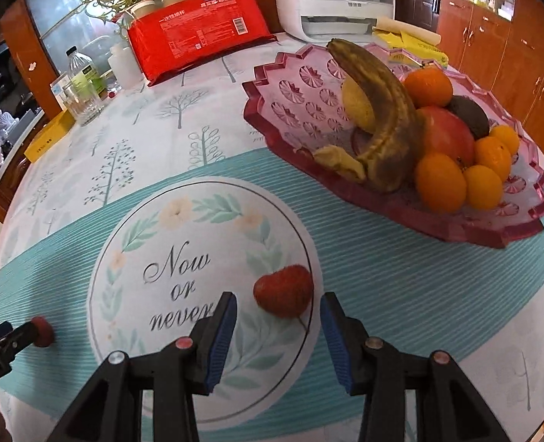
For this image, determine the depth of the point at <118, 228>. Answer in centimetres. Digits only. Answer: 19.3
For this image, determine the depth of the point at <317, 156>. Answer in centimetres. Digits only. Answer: 10.0
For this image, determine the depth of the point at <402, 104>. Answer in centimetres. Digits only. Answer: 12.3
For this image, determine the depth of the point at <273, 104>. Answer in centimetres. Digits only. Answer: 16.6
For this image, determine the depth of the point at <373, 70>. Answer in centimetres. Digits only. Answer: 13.2
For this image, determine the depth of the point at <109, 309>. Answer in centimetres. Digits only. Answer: 15.0
